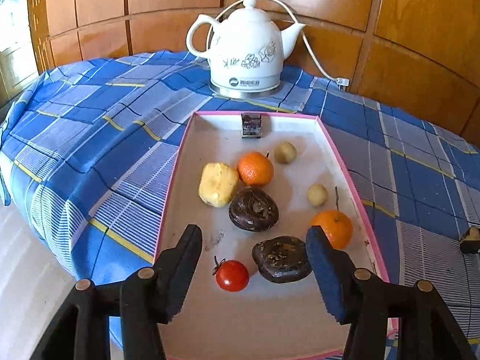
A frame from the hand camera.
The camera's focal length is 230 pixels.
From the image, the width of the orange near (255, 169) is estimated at 3.6 centimetres.
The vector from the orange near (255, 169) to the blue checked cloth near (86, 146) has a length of 26.4 centimetres.
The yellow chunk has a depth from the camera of 22.2 centimetres.
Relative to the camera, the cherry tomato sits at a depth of 15.7 centimetres.
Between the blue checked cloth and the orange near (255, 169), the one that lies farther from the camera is the blue checked cloth.
